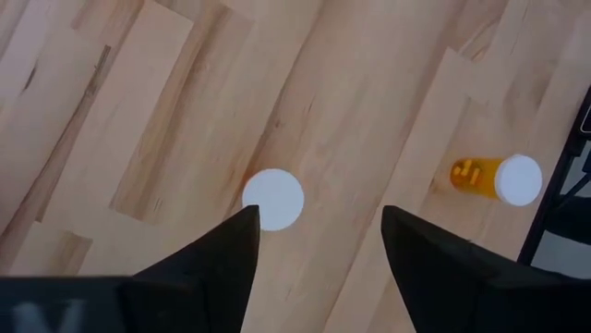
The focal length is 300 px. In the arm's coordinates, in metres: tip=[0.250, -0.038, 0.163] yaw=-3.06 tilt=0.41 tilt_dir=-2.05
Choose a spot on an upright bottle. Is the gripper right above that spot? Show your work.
Upright bottle: pixel (274, 198)
Where the gripper would land: (278, 195)
Error right in the image ≈ -0.003 m
Error up in the image ≈ -0.002 m
Image right, in the arm's axes = (cos(yaw), sin(yaw)) = (cos(-3.06), sin(-3.06)) = (-0.997, -0.082)
Image up, in the arm's axes = (-sin(yaw), cos(yaw)) = (0.082, -0.997)
Move = error right × image right + error up × image up = -0.003 × (-0.997, -0.082) + (-0.002) × (0.082, -0.997) = (0.003, 0.002) m
Target = tip + move = (0.250, -0.038) + (0.003, 0.002) = (0.253, -0.036) m
Distance to move = √(0.003² + 0.002²) = 0.004 m
Lined up (within 0.02 m)? 0.004 < 0.02, so yes
